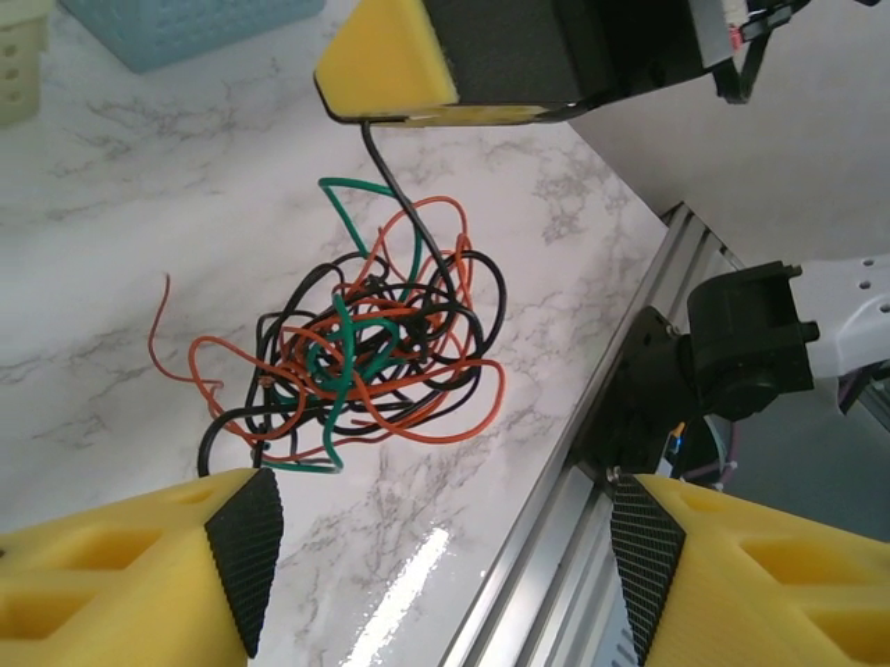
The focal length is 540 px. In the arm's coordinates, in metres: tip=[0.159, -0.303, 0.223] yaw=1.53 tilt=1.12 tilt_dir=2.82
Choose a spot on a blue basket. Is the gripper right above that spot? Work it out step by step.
Blue basket: at (149, 34)
Spot straight below the gripper: (228, 590)
Offset right in the picture ≈ -0.117 m
Offset up in the picture ≈ 0.296 m
Picture right, in the arm's axes = (cos(yaw), sin(yaw)) = (cos(1.53), sin(1.53)) = (0.041, 0.999)
Picture up, in the arm's axes = (-sin(yaw), cos(yaw)) = (-0.999, 0.041)
Move = offset right × picture right + offset up × picture up = -0.117 × (0.041, 0.999) + 0.296 × (-0.999, 0.041) = (-0.301, -0.105) m
New position = tip + move = (0.159, -0.303) + (-0.301, -0.105) = (-0.142, -0.408) m
Length of the move = √((-0.301)² + (-0.105)²) = 0.319 m
Lined up (within 0.02 m)? 0.319 ≥ 0.02, so no
